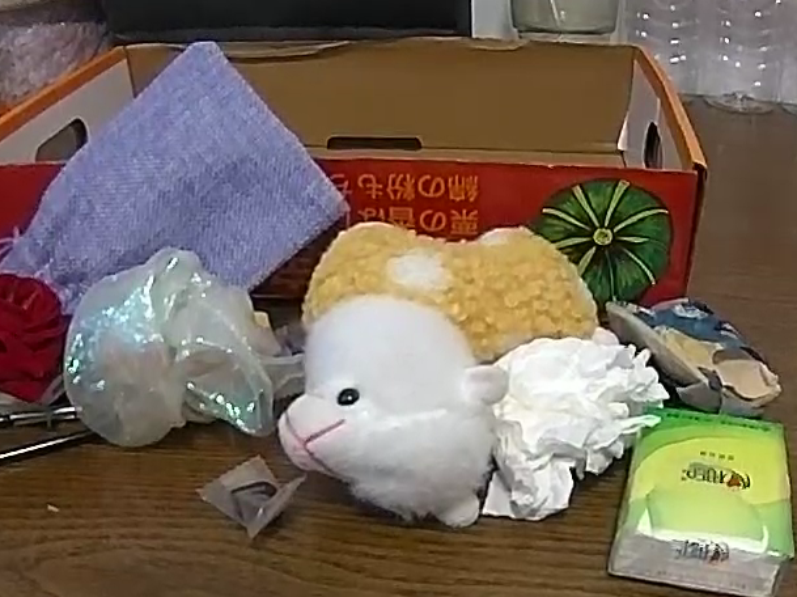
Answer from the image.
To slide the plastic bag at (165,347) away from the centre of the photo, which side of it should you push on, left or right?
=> Right
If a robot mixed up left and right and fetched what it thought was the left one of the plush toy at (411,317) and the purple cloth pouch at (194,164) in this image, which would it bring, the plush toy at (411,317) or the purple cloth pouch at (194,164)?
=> The plush toy
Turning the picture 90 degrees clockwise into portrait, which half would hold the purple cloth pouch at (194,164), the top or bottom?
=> Top
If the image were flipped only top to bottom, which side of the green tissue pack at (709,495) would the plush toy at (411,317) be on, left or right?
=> Left
